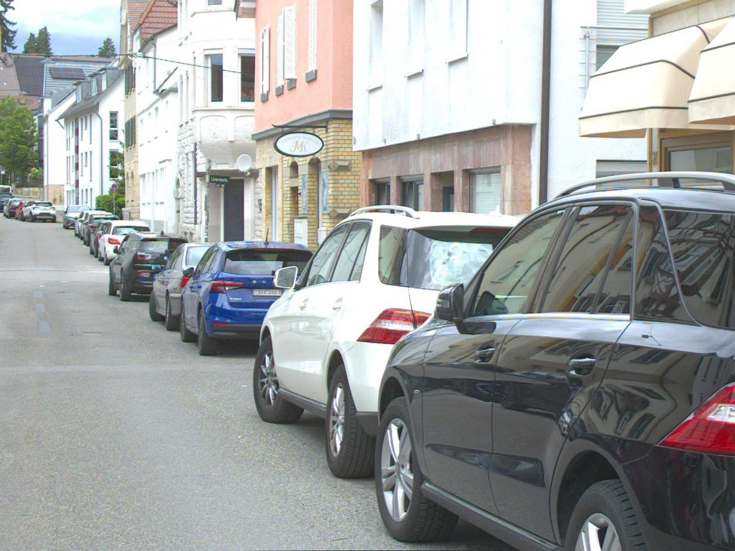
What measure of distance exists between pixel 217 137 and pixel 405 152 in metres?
28.6

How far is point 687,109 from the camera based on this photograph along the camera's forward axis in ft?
41.6

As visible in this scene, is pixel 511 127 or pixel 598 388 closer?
pixel 598 388

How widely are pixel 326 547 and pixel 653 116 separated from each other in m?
6.14

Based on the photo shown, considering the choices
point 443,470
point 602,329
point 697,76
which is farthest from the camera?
point 697,76

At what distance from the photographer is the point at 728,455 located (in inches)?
177

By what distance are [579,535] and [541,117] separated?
47.4 feet

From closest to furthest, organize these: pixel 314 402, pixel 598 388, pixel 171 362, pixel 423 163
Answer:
1. pixel 598 388
2. pixel 314 402
3. pixel 171 362
4. pixel 423 163

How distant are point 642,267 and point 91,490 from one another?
512 cm

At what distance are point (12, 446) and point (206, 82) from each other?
164ft

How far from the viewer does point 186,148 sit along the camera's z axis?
225 feet

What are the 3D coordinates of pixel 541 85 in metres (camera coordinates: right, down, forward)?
(2.15, -2.34, 19.44)

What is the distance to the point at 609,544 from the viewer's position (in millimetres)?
5257

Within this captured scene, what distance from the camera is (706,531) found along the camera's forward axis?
14.4ft

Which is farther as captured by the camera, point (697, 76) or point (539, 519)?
point (697, 76)

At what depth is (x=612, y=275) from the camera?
5701mm

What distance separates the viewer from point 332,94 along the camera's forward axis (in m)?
32.4

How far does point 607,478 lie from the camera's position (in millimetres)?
5414

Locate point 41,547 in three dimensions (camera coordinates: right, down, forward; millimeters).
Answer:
(-1628, 1351, 7874)

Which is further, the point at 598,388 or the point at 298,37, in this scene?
the point at 298,37

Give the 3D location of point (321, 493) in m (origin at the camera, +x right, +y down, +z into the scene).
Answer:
(-0.28, 1.32, 9.56)

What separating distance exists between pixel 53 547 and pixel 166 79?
230 feet

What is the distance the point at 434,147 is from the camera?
24043 millimetres
